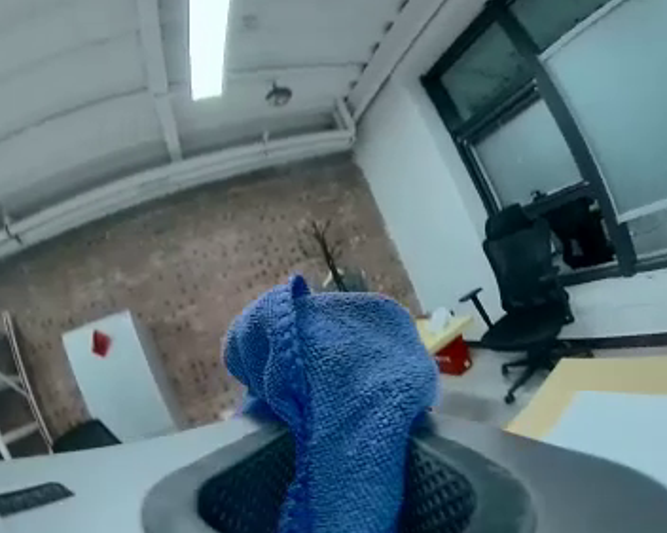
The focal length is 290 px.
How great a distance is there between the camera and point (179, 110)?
2.092m

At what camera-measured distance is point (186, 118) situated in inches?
87.47

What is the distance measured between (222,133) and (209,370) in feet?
7.600

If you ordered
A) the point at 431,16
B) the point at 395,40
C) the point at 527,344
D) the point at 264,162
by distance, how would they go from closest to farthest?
the point at 527,344
the point at 431,16
the point at 395,40
the point at 264,162

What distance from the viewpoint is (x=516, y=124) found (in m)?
1.939

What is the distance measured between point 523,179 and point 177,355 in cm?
337.2

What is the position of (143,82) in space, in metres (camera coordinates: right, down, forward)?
(-1.377, -1.317, 1.639)

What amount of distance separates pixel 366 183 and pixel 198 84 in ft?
7.455

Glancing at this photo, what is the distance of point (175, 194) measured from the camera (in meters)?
2.621

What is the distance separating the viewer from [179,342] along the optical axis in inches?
94.00

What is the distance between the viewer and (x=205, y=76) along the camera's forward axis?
4.830 feet

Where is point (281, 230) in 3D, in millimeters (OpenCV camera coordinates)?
(-539, -372, 2921)

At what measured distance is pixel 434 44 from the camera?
2020 mm

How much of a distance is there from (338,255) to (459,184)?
55.97 inches

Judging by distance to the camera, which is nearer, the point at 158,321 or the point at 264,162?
the point at 158,321

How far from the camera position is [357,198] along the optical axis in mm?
3313

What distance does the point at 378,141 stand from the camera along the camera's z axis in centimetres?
296.3

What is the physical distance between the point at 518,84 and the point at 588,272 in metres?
1.548

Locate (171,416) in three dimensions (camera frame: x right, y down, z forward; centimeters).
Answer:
(-115.5, 106.5, 176.3)

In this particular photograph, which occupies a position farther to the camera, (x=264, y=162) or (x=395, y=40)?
(x=264, y=162)

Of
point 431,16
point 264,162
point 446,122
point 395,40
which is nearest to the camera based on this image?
point 431,16

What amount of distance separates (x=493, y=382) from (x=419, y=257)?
1522mm

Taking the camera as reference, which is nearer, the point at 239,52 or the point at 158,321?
the point at 239,52
